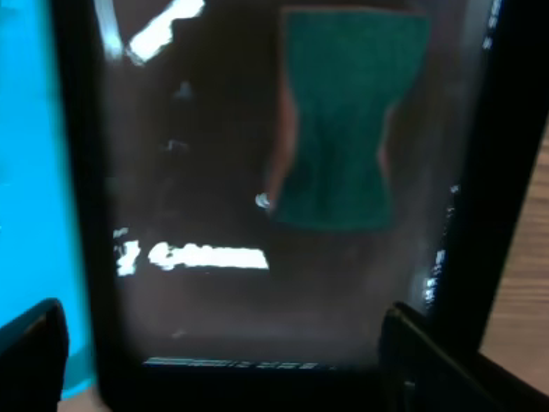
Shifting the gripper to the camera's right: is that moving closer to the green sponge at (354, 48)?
Yes
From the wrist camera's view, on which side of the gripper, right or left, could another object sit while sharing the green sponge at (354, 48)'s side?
Right
